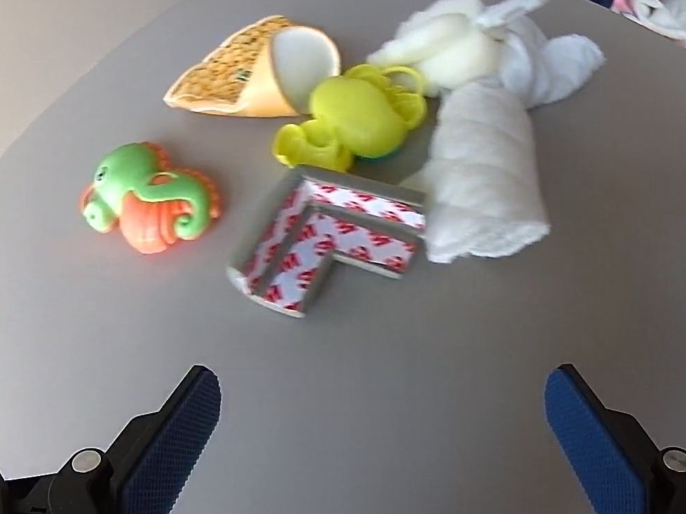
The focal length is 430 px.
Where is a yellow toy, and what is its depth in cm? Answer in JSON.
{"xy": [366, 114], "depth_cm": 18.7}
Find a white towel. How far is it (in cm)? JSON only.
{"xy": [480, 182], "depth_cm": 15.3}
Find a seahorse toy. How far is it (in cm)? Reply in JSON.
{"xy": [159, 204], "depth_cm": 17.0}
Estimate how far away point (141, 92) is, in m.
0.243
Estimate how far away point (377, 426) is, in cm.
15.0
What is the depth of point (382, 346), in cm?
16.6
